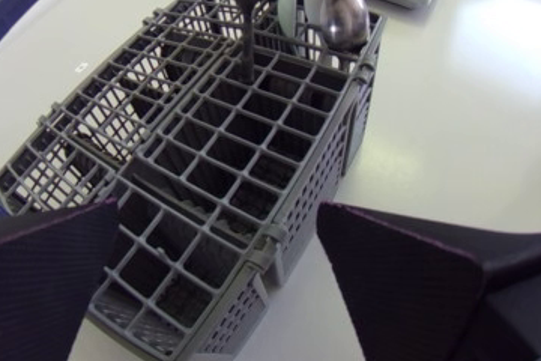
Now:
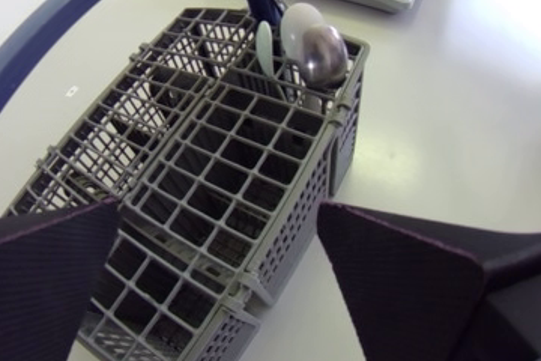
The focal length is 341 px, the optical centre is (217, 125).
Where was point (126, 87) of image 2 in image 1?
[140, 48]
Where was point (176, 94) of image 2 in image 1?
[192, 53]
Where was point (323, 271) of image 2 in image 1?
hidden
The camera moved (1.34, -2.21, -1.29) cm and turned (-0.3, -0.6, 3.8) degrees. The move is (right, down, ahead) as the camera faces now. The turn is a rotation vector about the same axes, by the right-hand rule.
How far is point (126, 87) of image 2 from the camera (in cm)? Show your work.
In image 1: (140, 48)
Lens distortion: small
With the camera's turn undone = (140, 48) rotated by (0.3, 0.6, -3.8) degrees = (139, 51)
Parallax in y = 51 - 87 = -36 px
Pixels from centre = 51 - 125 = -74 px
Depth = (focal length * move down - pixels from centre * move ahead) / parallax = (341 * (-2.21) - (-74) * (-1.29)) / (-36) = (-753.61 - 95.46) / (-36) = -849.07 / (-36) = 23.6 cm
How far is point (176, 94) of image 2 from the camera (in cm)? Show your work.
In image 1: (192, 53)
Lens distortion: small
With the camera's turn undone = (192, 53) rotated by (0.3, 0.6, -3.8) degrees = (191, 53)
Parallax in y = 53 - 94 = -41 px
Pixels from centre = 53 - 125 = -72 px
Depth = (focal length * move down - pixels from centre * move ahead) / parallax = (341 * (-2.21) - (-72) * (-1.29)) / (-41) = (-753.61 - 92.88) / (-41) = -846.49 / (-41) = 20.6 cm
